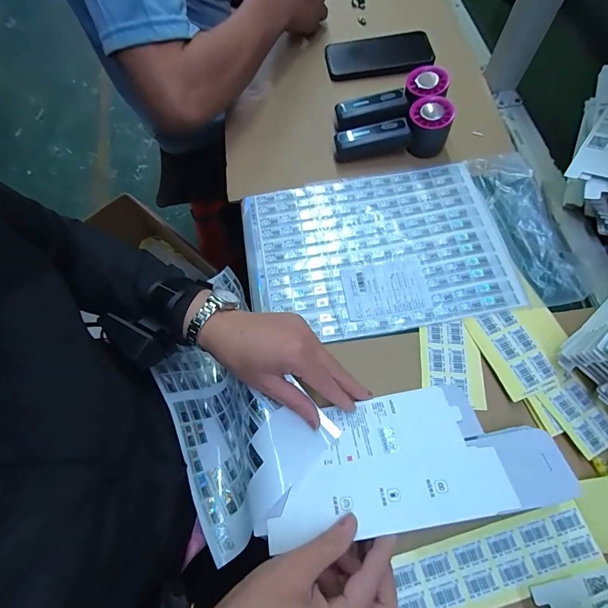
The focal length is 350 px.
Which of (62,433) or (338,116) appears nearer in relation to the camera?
(62,433)

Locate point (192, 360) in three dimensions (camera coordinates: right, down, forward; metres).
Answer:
(-0.140, 0.072, 0.433)

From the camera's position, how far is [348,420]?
0.35m

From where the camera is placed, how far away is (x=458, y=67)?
2.083 feet

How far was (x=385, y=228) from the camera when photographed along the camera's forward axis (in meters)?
0.46

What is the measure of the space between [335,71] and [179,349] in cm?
51.2

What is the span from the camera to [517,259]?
43.0 centimetres

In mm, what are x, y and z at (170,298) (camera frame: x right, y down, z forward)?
(-129, -4, 335)

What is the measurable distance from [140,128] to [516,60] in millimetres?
1542

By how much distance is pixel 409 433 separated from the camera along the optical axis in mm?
333

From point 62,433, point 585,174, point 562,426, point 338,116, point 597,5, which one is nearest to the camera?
point 62,433

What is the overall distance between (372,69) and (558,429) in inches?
22.80

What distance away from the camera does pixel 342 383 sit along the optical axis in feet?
1.13

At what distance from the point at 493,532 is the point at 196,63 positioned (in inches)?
23.85

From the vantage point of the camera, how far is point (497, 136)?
0.52 m

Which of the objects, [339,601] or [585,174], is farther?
[585,174]

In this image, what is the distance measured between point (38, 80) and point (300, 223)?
2.19 metres

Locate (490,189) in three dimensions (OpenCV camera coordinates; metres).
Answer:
(0.251, -0.152, 0.472)

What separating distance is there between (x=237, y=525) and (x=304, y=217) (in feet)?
1.20

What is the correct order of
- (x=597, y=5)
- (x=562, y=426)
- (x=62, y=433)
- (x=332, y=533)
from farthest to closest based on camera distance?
(x=597, y=5)
(x=562, y=426)
(x=332, y=533)
(x=62, y=433)

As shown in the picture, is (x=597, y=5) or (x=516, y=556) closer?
(x=516, y=556)

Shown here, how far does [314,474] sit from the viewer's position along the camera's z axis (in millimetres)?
316

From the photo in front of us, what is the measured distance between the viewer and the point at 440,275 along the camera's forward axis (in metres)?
0.42
